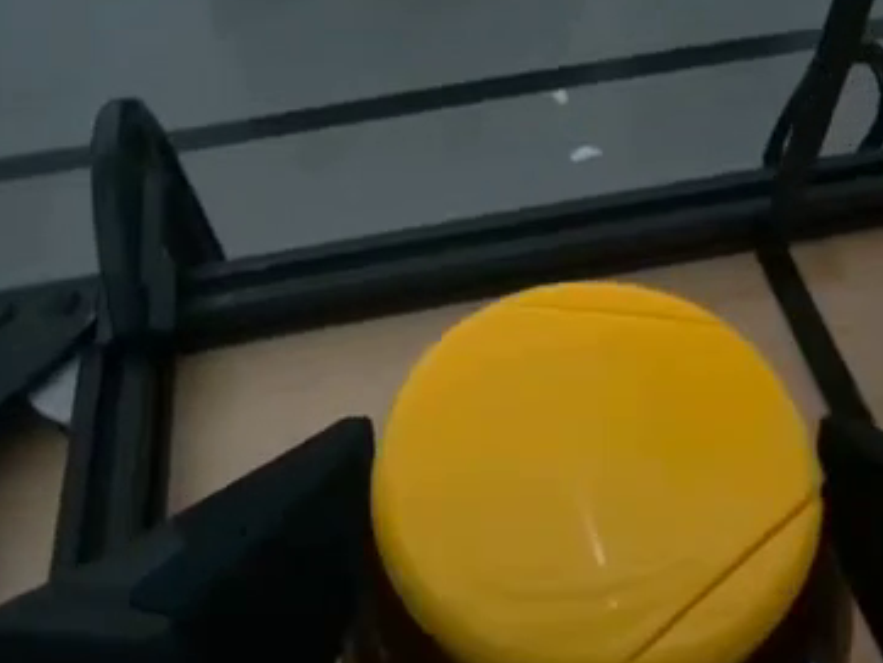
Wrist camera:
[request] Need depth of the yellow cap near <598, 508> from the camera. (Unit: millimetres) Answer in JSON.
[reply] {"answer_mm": 82}
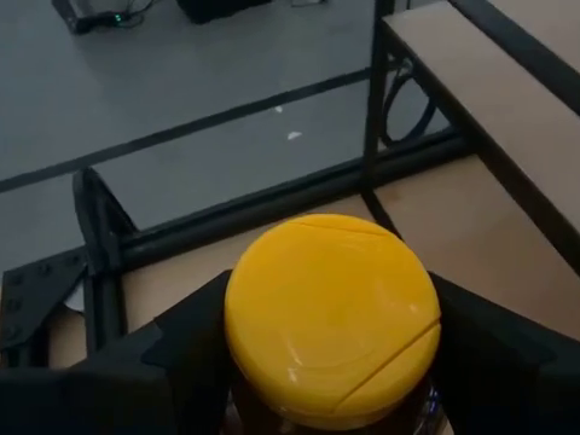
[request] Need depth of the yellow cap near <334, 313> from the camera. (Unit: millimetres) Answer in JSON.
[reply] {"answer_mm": 79}
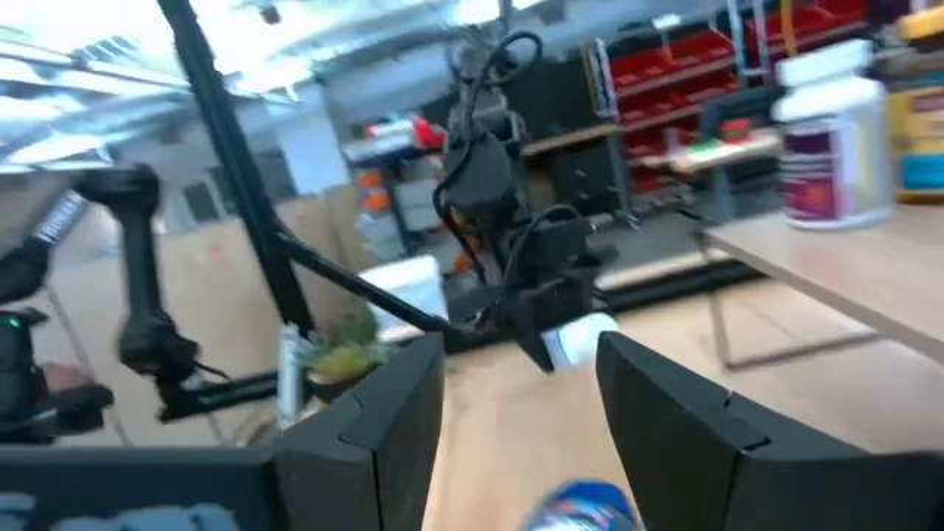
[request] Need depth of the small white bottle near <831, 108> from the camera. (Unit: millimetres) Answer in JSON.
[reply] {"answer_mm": 345}
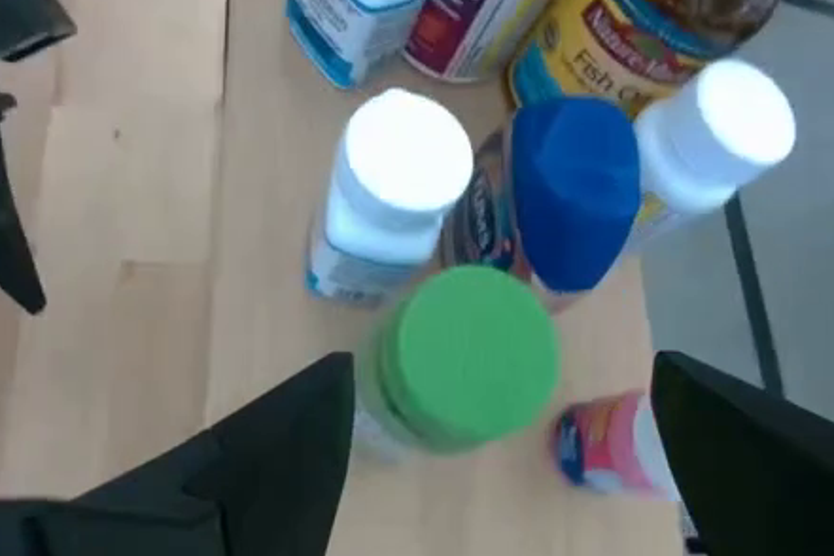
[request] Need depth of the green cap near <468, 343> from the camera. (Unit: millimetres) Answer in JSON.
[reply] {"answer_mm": 147}
